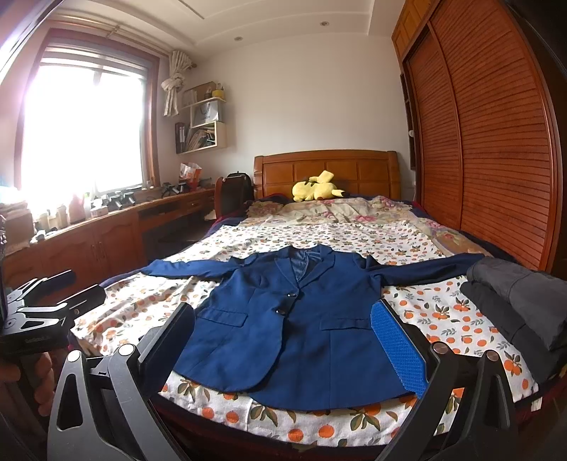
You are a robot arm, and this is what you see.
pixel (220, 101) z-depth	6.7 ft.
pixel (274, 404) depth from viewpoint	0.8 ft.
deeper object, pixel (192, 111) vs pixel (357, 202)	Pixel (192, 111).
camera range to pixel (202, 203)	6.9 ft.
